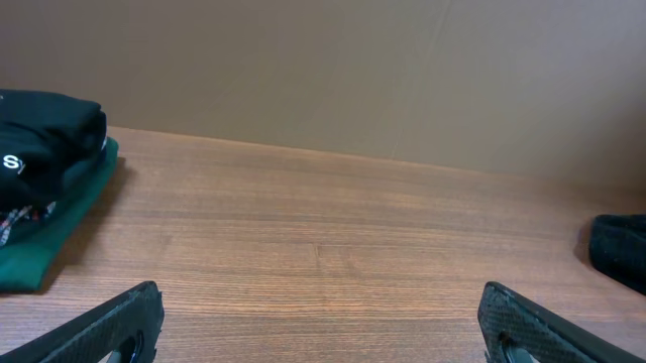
How far away from the fingertips is the black cloth seen at column 52, row 124?
~15 inches

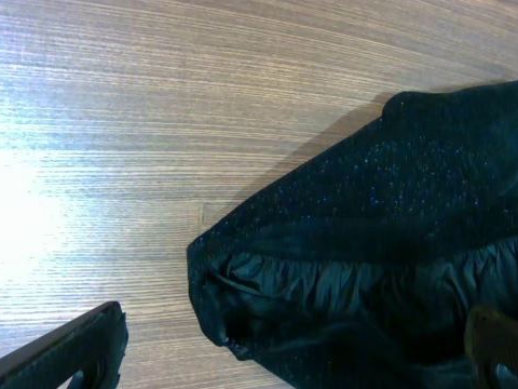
How far away from the fingertips is the black cloth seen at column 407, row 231?
~10 inches

